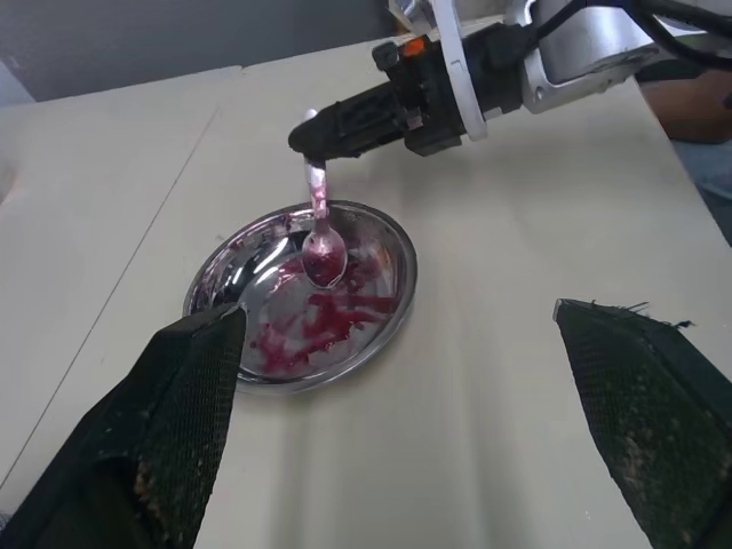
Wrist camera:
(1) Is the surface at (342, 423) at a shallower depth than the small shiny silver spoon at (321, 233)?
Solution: Yes.
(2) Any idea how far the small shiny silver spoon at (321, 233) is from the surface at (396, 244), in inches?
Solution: Just about 2.0 inches.
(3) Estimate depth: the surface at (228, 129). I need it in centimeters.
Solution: 46.1 centimeters.
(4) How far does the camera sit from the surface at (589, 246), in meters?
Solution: 0.262 meters or so.
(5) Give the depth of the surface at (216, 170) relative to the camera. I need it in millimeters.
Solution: About 414 millimeters.
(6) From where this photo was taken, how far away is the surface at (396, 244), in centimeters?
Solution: Depth: 26.7 centimeters.
